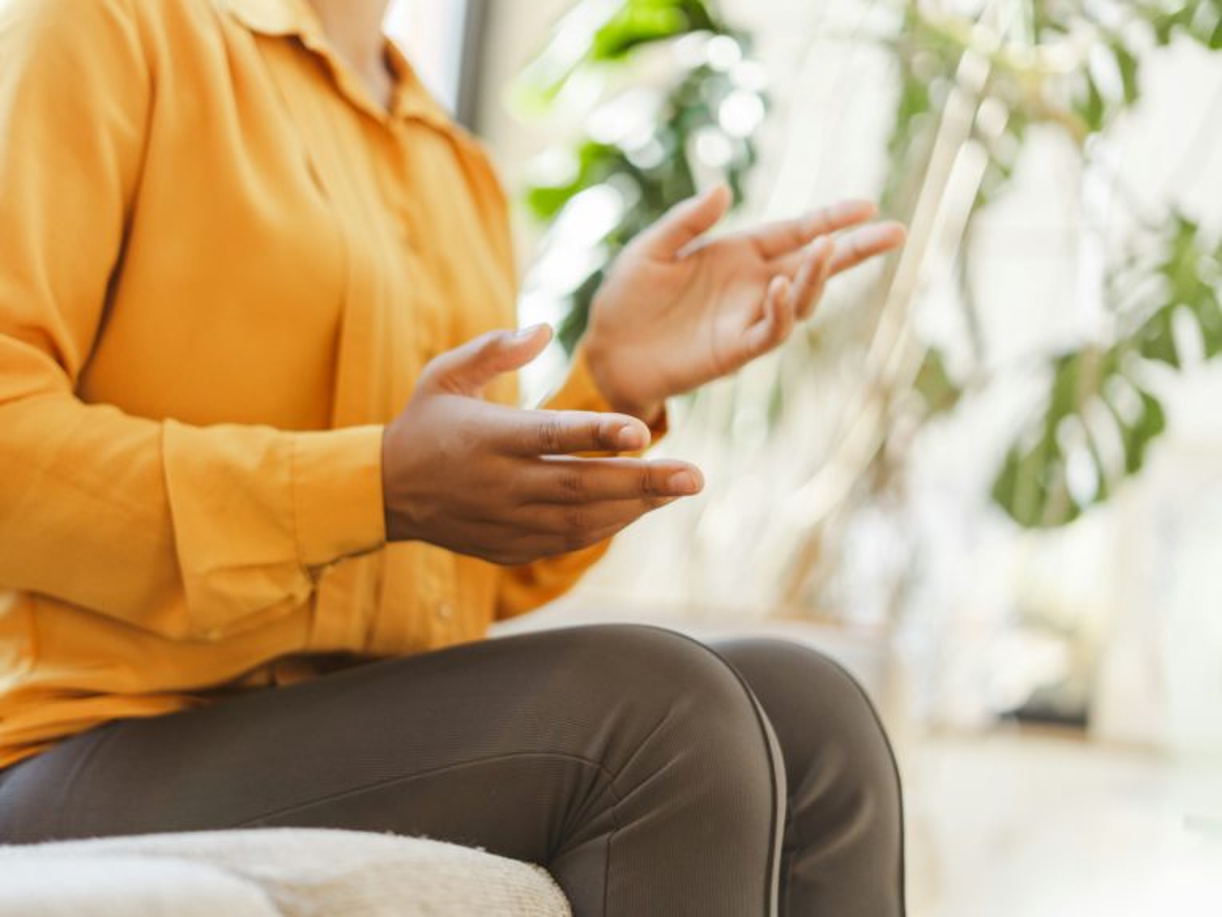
distance the sleeve cuff at column 338, row 495 and the spot at pixel column 45, row 151
Report lengths in centimeters. No need to be exact.
=> About 27 cm, straight-line.
How far is the spot at pixel column 162, row 701 from the spot at pixel column 85, row 728 (centimeters)? No need to be exact.
=> Best guess: 5 cm.
The spot at pixel column 162, row 701 is how far from the camera (centimeters)? No need to be exact.
=> About 136 cm from the camera.
